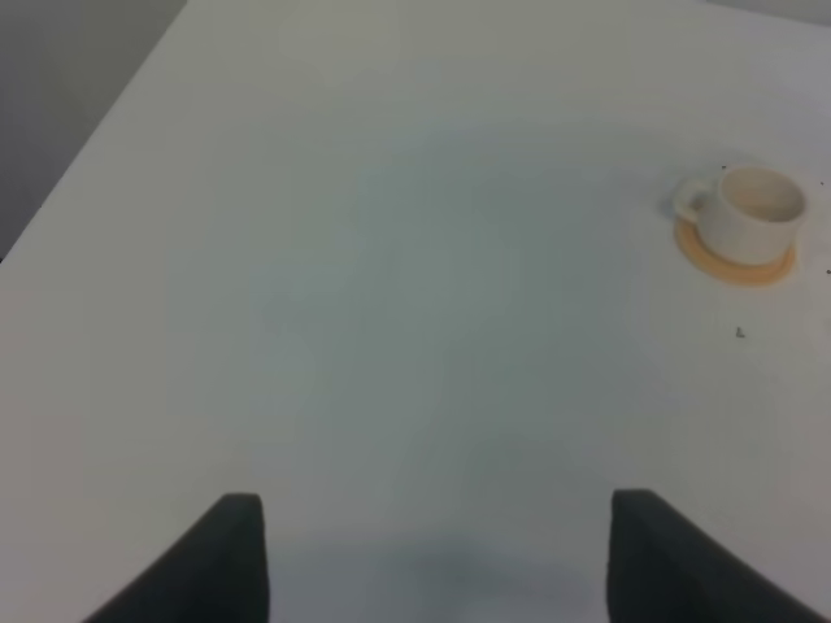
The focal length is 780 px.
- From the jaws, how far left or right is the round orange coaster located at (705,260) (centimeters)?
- Right 17.2cm
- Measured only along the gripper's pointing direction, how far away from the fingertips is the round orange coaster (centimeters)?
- 35.7cm
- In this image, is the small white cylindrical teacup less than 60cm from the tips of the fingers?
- Yes
